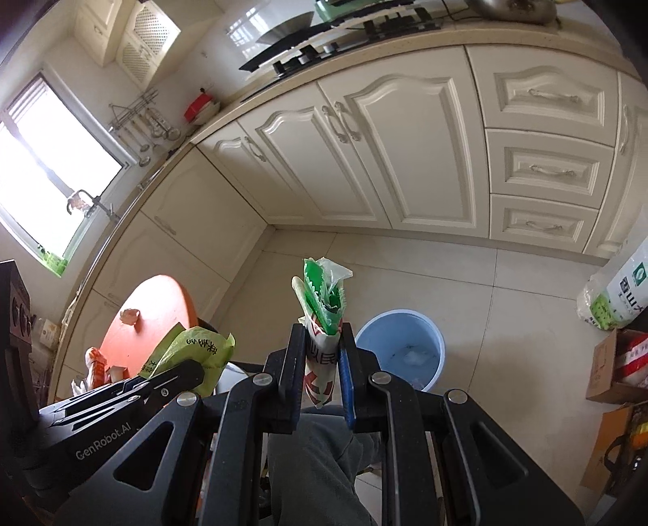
The white-and-green bag at pixel (322, 320) is at a depth of 10 cm.
Judging by eye, the point at (396, 276) is 100 cm from the camera.
The front-to-back separation from the point at (381, 143) back to the point at (211, 321) is 64 cm.
A straight line from the point at (429, 179) to the point at (396, 276) would be 43 cm long.
The nearer to the camera, of the point at (385, 280) and the point at (315, 424), is the point at (315, 424).
Of the point at (369, 291) and the point at (429, 179), the camera is farther from the point at (369, 291).
